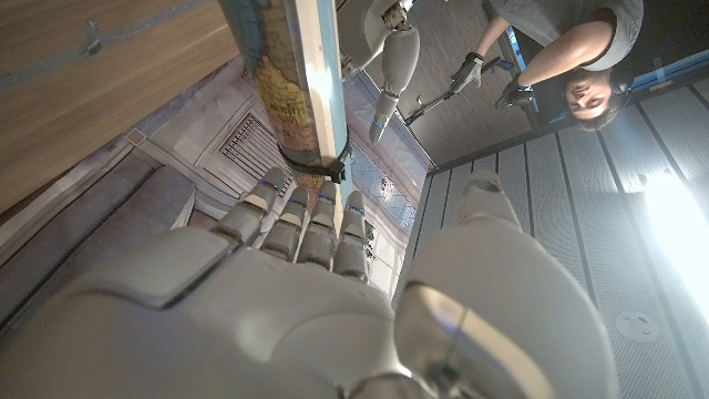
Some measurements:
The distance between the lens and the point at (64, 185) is 42.3 cm.
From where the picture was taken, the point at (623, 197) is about 120.1 cm away.
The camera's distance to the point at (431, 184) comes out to 218.2 cm.
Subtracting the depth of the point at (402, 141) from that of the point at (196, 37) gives -68.4 cm.
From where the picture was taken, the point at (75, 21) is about 23.1 cm away.
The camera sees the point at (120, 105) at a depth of 40.3 cm.
